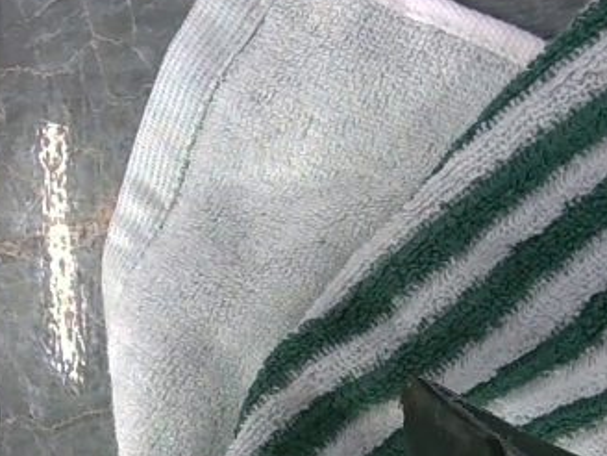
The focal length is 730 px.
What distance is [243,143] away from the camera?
0.597 ft

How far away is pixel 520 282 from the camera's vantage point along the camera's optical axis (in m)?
0.15

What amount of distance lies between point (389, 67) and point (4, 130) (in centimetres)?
12.7

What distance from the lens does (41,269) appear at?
0.753 feet

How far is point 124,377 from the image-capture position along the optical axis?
18.1 cm

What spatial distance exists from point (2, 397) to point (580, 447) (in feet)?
0.63

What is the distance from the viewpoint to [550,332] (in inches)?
5.98

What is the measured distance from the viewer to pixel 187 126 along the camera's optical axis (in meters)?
0.19

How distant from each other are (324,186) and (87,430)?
123 millimetres

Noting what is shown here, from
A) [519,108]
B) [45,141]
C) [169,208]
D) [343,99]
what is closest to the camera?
[519,108]

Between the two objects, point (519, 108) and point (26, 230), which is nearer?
point (519, 108)

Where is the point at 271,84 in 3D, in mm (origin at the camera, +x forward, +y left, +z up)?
(178, 8, 34)

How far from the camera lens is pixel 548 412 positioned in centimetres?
15.7

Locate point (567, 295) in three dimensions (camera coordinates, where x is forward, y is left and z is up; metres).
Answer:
(0.150, -0.052, -0.014)

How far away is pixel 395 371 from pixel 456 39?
72 millimetres

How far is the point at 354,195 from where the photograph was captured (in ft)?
0.58

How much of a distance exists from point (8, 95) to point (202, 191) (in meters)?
0.08

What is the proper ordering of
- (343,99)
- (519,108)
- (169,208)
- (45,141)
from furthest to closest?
(45,141) > (169,208) > (343,99) > (519,108)

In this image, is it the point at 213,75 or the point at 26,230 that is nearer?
the point at 213,75

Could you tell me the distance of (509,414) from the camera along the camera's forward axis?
16.0cm

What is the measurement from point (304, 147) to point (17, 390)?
144 mm

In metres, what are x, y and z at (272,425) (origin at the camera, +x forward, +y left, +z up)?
(0.155, 0.007, -0.043)

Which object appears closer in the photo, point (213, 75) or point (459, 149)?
point (459, 149)
